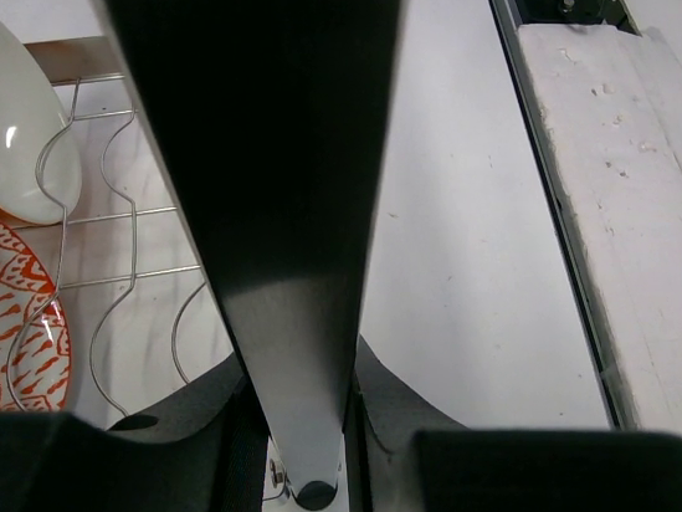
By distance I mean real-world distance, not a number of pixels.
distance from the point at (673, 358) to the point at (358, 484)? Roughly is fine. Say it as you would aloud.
Twenty-seven centimetres.
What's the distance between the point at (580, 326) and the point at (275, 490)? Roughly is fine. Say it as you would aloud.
Twenty centimetres.
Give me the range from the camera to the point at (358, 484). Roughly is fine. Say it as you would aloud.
Nine centimetres.
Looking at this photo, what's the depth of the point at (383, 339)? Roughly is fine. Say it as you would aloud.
Twenty-eight centimetres.
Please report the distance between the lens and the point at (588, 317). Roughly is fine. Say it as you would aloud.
Thirty centimetres.
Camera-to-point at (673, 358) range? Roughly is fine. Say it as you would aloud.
Twenty-eight centimetres.
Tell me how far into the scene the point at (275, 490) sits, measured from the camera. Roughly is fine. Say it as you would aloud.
Twenty-four centimetres.
